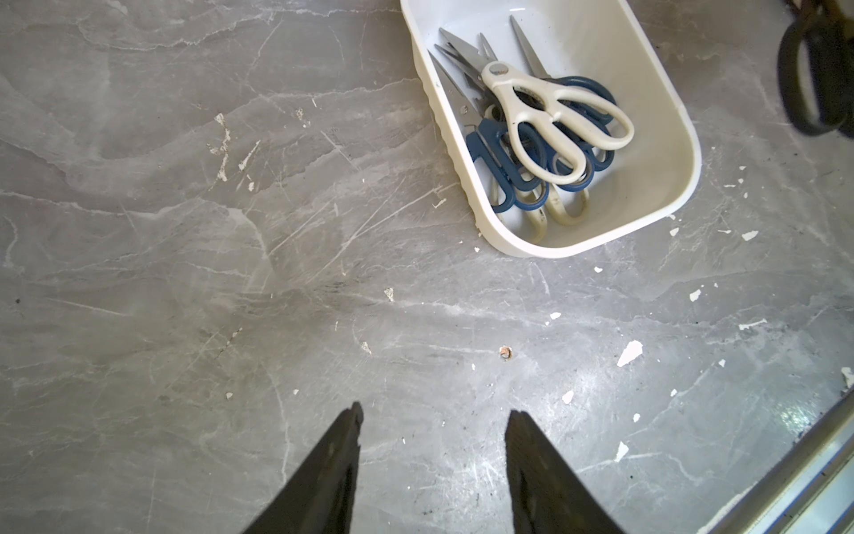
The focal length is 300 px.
Please find the distance between the white storage box at (585, 36) and the gripper's fingertips. In cm, please. -> 32.7 cm
